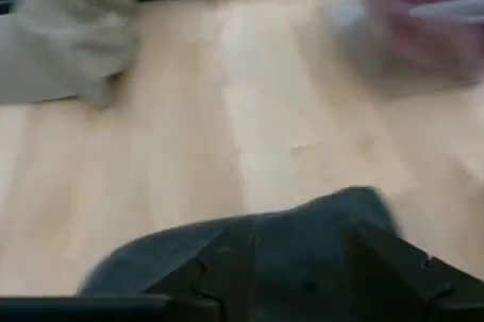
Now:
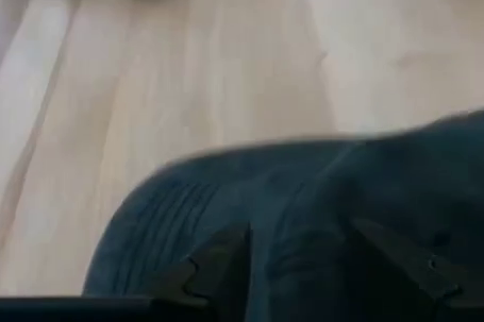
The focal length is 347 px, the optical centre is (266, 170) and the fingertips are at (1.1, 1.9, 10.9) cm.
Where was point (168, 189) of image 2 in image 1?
[122, 265]
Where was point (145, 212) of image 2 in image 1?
[107, 283]
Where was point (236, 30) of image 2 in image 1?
[170, 131]
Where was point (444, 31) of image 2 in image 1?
[325, 128]
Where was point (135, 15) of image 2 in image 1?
[88, 122]
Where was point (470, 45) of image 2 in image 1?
[344, 138]
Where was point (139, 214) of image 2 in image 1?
[103, 285]
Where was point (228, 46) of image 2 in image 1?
[163, 144]
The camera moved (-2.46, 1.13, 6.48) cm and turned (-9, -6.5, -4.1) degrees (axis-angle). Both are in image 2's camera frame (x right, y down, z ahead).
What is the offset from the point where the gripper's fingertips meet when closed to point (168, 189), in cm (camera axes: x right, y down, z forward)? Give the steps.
Match in image 1: (122, 265)
Lens distortion: small
Corrected for the turn = (122, 265) rotated by (9, 6.5, 4.1) degrees = (165, 197)
Parallax in y = 197 − 189 = 8 px, too small to triangulate
Depth by eye ≈ 17.8 cm
Right of the camera = (x − centre x) × depth ÷ focal length = (168 − 266) × 17.8 ÷ 347 = -5.0 cm
Down from the camera = (y − centre y) × depth ÷ focal length = (189 − 170) × 17.8 ÷ 347 = 1.0 cm
From the fingertips = (right, down, depth) − fingertips = (-5.0, 1.0, 17.8) − (1.1, 1.9, 10.9) = (-6.1, -0.9, 6.9) cm
Is that point where the fingertips would close? no
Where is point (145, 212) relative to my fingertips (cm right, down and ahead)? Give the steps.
Match in image 1: (107, 283)
Lens distortion: small
Corrected for the turn = (107, 283) rotated by (9, 6.5, 4.1) degrees = (152, 212)
Parallax in x = 152 − 145 = 7 px, too small to triangulate
Depth by eye ≈ 17.1 cm
Right of the camera = (x − centre x) × depth ÷ focal length = (145 − 266) × 17.1 ÷ 347 = -6.0 cm
Down from the camera = (y − centre y) × depth ÷ focal length = (212 − 170) × 17.1 ÷ 347 = 2.1 cm
From the fingertips = (right, down, depth) − fingertips = (-6.0, 2.1, 17.1) − (1.1, 1.9, 10.9) = (-7.1, 0.2, 6.2) cm
Is that point where the fingertips would close? no
